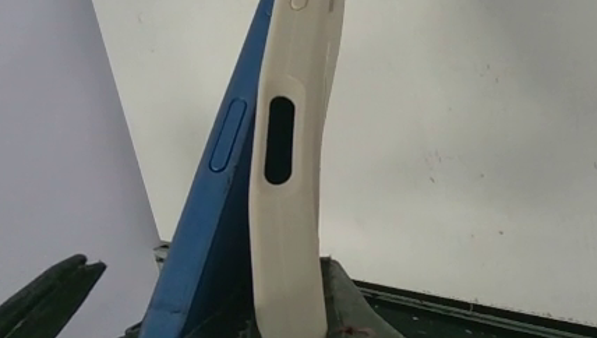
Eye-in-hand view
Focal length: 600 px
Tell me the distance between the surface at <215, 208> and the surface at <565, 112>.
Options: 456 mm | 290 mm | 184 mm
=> 184 mm
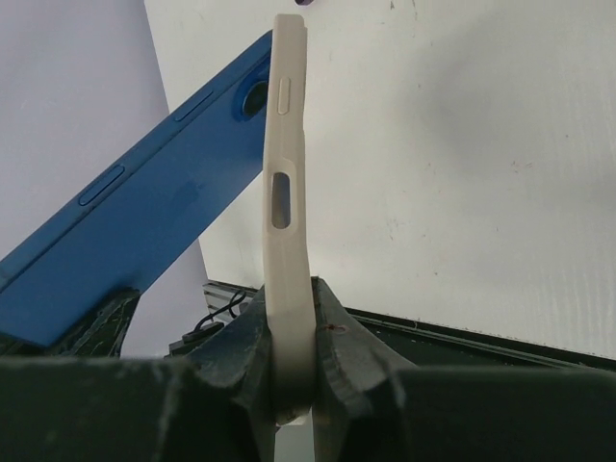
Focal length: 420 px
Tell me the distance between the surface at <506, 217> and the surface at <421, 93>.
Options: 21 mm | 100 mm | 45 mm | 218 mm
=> 100 mm
